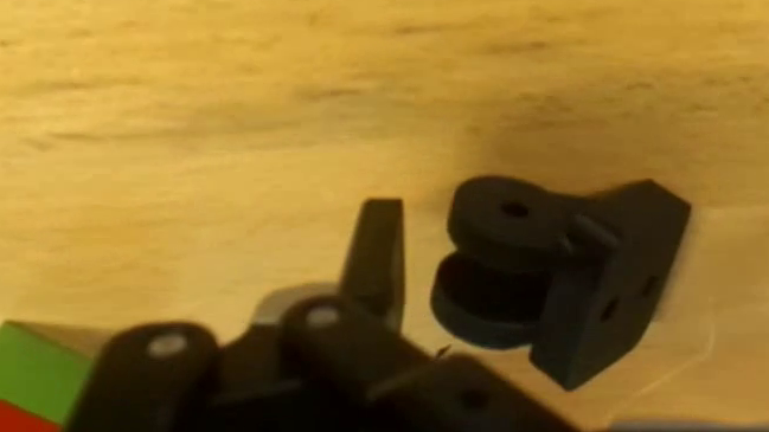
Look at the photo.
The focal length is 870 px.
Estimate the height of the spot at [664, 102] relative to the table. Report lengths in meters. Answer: 0.000
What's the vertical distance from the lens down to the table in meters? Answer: 0.156
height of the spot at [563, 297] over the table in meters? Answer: 0.024
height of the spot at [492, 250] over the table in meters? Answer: 0.020
